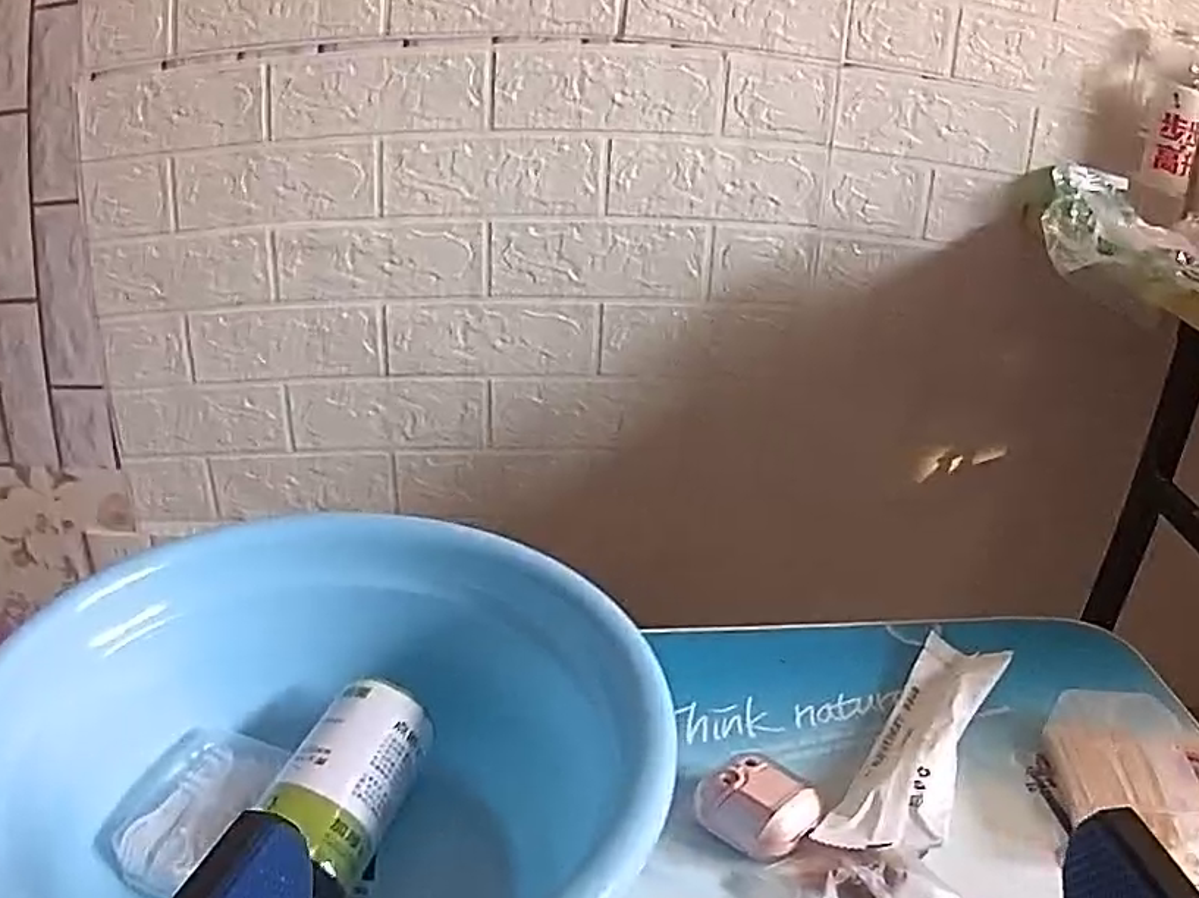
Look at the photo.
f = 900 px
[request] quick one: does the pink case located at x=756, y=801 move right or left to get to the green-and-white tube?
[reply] left
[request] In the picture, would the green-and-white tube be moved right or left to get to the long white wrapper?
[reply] right
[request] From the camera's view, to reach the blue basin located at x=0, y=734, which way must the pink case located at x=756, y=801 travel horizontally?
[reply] left
